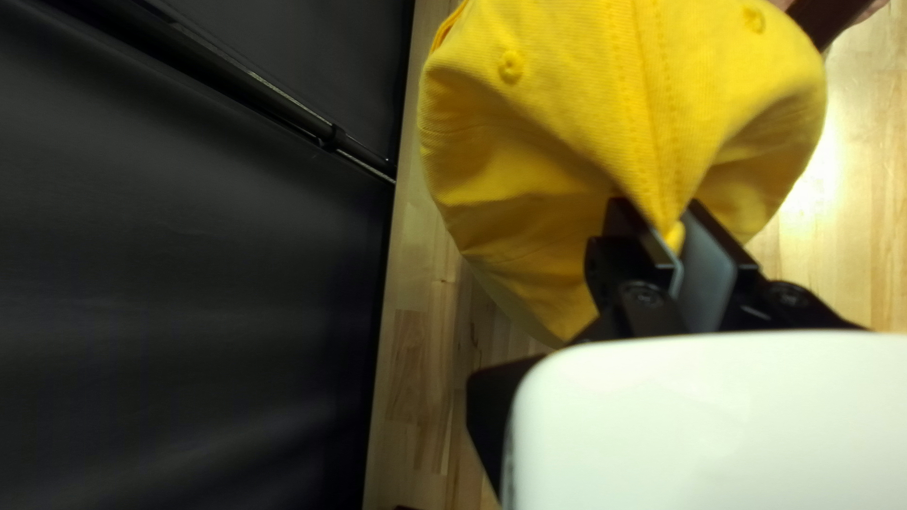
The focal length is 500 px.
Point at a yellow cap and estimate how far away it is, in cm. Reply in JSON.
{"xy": [603, 128], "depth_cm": 12.1}
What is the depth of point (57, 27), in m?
0.326
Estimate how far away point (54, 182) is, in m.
0.341
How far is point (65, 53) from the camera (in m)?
0.333
